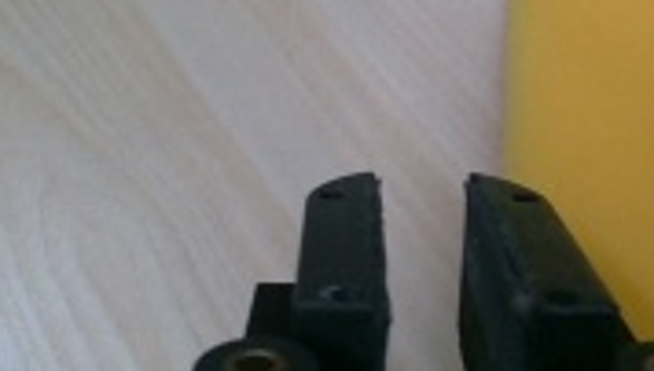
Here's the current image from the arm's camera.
The distance between the lens and the surface at (104, 258) is 0.161 m.
The camera sees the surface at (101, 101) at a depth of 0.175 m.
The range from the camera to the surface at (292, 101) is 0.167 m.
The scene depth at the surface at (328, 97) is 0.166 m.
The Euclidean distance from the surface at (31, 42) to the surface at (222, 214) measures 0.066 m.
The estimated distance from the surface at (288, 12) to the surface at (328, 97) is 0.024 m.
Of the surface at (222, 214) and the surface at (31, 42), nearest the camera position is the surface at (222, 214).
In this image, the depth of the surface at (288, 12) is roughly 0.176 m.
